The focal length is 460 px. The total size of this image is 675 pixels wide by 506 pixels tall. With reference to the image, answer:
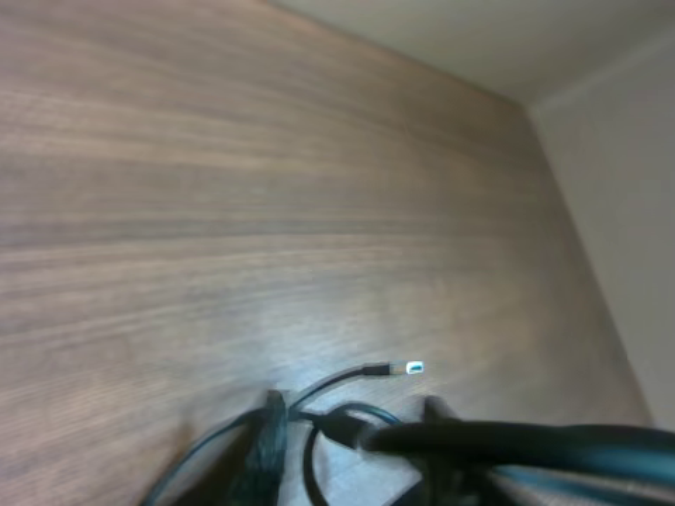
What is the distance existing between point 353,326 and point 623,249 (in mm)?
616

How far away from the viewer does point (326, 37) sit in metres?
0.48

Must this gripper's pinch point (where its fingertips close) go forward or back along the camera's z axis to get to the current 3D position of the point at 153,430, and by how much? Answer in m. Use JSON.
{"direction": "forward", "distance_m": 0.143}

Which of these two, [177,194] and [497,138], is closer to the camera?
[177,194]

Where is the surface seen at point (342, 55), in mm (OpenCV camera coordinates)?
(6, -210, 484)

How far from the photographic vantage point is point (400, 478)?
13.12 inches

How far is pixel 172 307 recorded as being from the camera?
0.879 ft

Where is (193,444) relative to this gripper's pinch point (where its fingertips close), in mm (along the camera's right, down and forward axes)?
(-81, 70, 154)

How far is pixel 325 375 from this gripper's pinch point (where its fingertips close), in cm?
23.3

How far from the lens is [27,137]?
0.817ft

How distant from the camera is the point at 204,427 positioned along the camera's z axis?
0.26 m

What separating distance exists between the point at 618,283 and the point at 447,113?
0.44 meters

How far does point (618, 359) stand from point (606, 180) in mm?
302

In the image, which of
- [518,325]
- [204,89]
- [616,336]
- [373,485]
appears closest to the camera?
[373,485]

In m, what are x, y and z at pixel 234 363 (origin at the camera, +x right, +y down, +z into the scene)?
(-0.063, 0.067, 0.280)

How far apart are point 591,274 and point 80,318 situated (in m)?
0.78

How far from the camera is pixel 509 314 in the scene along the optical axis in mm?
529

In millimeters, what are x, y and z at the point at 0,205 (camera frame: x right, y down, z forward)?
(-165, -23, 230)

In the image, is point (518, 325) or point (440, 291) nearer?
point (440, 291)

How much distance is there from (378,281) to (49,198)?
24.6cm

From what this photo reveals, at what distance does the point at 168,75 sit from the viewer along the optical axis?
1.064 feet

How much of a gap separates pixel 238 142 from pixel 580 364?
1.773ft

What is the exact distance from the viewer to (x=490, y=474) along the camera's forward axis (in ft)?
0.20

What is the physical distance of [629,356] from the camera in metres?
0.75

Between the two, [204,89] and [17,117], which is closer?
[17,117]

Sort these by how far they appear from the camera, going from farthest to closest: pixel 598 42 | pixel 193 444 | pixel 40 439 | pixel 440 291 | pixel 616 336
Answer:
pixel 616 336
pixel 598 42
pixel 440 291
pixel 193 444
pixel 40 439

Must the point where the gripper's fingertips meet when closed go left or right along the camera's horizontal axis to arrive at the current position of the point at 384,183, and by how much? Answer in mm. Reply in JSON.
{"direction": "right", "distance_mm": 44}
